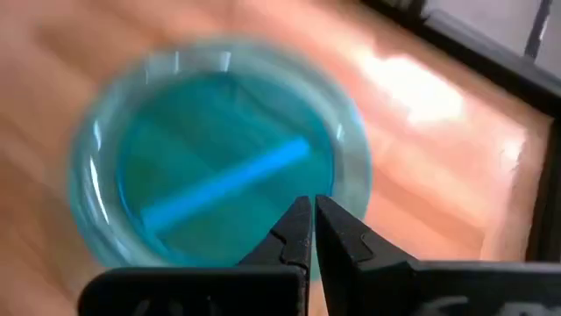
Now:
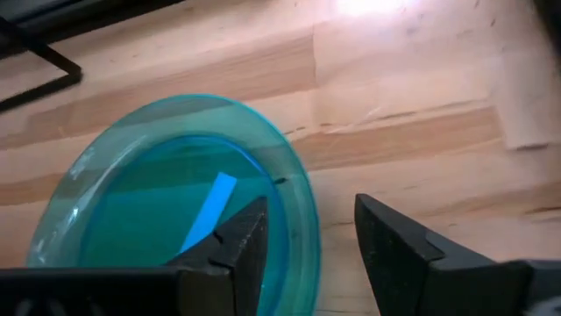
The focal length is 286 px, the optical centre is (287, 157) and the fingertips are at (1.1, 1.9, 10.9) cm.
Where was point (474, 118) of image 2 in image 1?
[470, 230]
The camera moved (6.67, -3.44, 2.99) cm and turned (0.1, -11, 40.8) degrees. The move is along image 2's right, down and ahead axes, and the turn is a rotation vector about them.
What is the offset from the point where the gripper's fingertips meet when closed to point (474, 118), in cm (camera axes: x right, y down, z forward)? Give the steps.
Match in image 1: (470, 230)
Lens distortion: small
Without the rotation = (470, 230) rotated by (-0.1, 11, -40.8) degrees = (560, 61)
Shift in x = 560 - 474 = 86 px
Pixels from centre = 560 - 287 = 273 px
Depth = (focal length * move right - pixels from centre * move ahead) / shift = (286 * 6.67 - 273 * 2.99) / 86 = (1907.62 - 816.27) / 86 = 1091.35 / 86 = 12.7 cm
Right of the camera = (x - centre x) * depth / focal length = (474 - 287) * 12.7 / 286 = 8.3 cm
Down from the camera = (y - centre y) * depth / focal length = (118 - 157) * 12.7 / 286 = -1.7 cm
From the fingertips = (right, down, depth) - fingertips = (8.3, -1.7, 12.7) - (1.1, 1.9, 10.9) = (7.2, -3.6, 1.8) cm
Is that point where the fingertips would close? no
